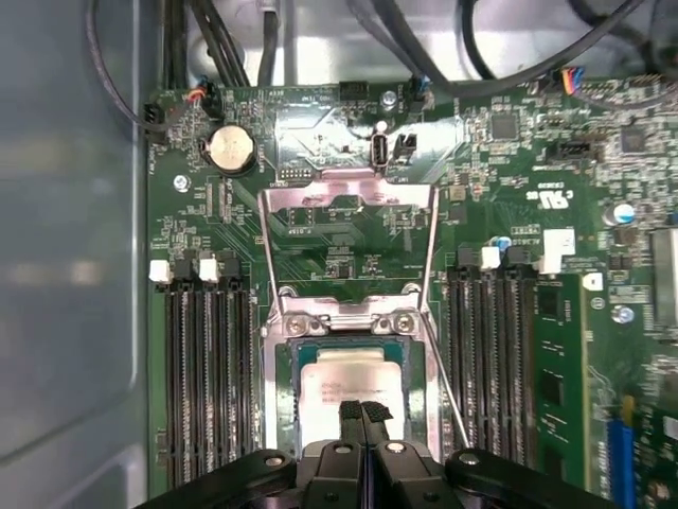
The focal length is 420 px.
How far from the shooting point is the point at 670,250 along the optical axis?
178mm

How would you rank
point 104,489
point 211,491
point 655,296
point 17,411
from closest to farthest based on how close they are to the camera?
point 211,491 → point 17,411 → point 104,489 → point 655,296

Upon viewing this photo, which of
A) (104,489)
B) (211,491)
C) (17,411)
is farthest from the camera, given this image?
(104,489)

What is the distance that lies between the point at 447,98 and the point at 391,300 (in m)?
0.095

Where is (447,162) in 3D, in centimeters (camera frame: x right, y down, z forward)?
(5.0, -4.3, 18.9)

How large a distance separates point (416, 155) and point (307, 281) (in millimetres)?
75

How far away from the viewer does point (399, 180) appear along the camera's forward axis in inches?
7.22

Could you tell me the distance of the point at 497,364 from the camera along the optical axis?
0.595 feet

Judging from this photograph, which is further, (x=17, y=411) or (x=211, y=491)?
(x=17, y=411)

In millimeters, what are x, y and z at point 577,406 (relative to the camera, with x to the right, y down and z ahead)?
(88, 54, 153)

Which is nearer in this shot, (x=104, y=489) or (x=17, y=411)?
(x=17, y=411)

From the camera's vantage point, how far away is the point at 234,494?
0.090m

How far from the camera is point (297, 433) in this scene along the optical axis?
0.179 metres

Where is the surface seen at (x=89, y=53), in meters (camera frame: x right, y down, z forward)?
(-0.091, -0.075, 0.153)

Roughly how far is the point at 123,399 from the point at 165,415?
0.022 meters

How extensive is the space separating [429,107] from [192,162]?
0.111m

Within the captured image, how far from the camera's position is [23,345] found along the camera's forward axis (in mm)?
119

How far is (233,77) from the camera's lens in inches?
7.98

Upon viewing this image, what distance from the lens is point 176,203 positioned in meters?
0.190

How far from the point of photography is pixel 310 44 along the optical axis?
0.678 ft

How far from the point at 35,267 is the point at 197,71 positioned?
130 mm

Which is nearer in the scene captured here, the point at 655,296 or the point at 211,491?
the point at 211,491

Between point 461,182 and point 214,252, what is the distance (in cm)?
11.5
